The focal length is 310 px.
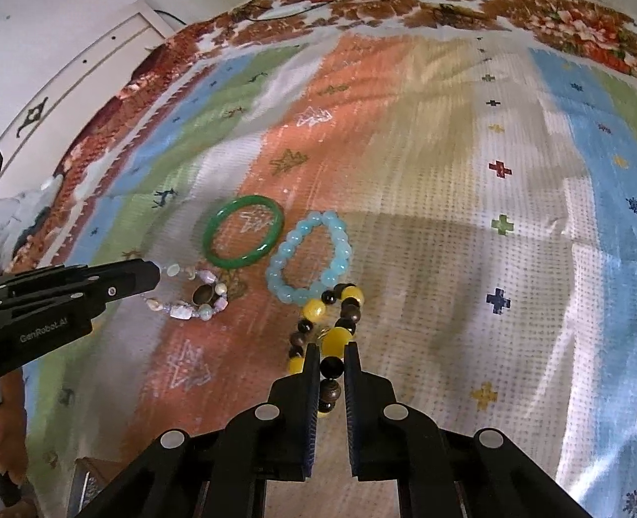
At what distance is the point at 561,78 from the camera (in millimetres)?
265

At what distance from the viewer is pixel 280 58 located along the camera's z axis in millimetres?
452

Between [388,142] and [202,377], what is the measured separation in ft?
0.810

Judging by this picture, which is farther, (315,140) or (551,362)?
(315,140)

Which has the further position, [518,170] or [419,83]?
[419,83]

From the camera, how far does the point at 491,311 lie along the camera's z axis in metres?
0.159

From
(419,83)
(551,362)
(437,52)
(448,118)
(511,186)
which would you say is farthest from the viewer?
(437,52)

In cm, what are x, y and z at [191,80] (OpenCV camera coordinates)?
(-28.3, -39.5, 54.9)

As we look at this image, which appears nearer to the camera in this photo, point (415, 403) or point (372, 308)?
point (415, 403)

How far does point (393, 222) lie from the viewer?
0.211m

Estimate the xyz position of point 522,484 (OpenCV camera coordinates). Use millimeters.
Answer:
(46, 50, 43)

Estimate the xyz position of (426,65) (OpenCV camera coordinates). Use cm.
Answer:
(13.6, -25.8, 32.6)

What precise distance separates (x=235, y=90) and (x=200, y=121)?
0.081 m

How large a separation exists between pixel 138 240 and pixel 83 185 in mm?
347

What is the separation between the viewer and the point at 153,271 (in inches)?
6.85

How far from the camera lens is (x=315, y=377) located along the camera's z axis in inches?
3.90

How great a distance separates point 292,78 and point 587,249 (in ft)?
1.348

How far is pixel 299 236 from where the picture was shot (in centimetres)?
23.0

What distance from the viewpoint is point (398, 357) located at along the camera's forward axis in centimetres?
16.4

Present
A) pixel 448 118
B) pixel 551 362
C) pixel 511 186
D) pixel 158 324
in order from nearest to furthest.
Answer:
pixel 551 362, pixel 511 186, pixel 158 324, pixel 448 118

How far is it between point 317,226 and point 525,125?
226 millimetres

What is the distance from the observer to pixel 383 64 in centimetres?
34.7

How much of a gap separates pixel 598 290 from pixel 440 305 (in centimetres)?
11.7
